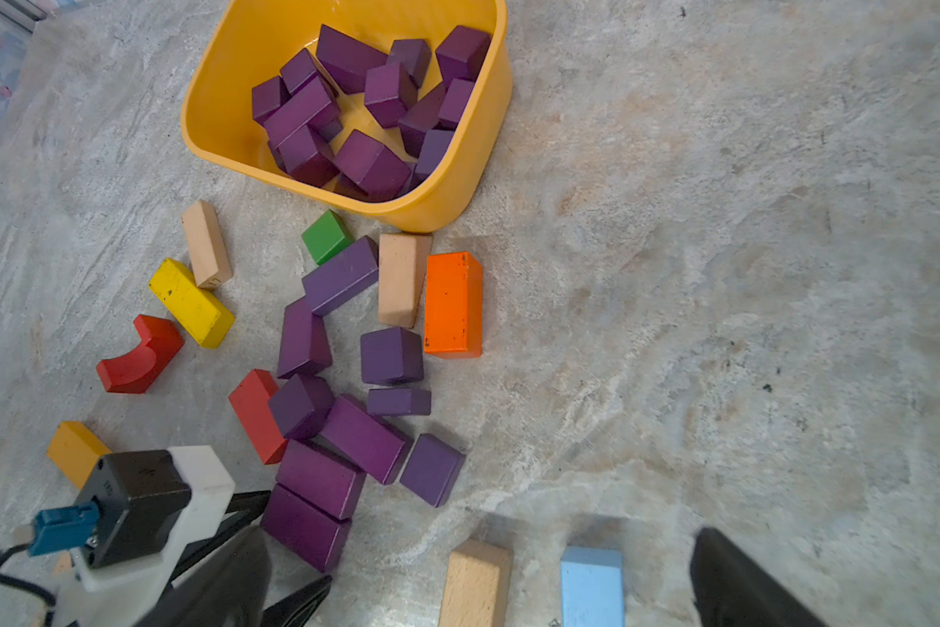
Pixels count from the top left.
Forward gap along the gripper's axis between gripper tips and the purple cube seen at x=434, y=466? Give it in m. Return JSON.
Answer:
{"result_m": 0.141}
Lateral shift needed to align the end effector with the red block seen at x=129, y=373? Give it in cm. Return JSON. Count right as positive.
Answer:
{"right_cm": -31.4}
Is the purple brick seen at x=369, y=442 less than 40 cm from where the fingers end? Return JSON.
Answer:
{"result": true}
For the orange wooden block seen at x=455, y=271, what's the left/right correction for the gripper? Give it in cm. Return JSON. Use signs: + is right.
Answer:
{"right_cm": -2.5}
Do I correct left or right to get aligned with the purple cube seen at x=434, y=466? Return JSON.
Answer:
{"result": "left"}
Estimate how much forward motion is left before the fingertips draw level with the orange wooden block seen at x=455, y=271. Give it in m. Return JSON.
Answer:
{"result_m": 0.198}
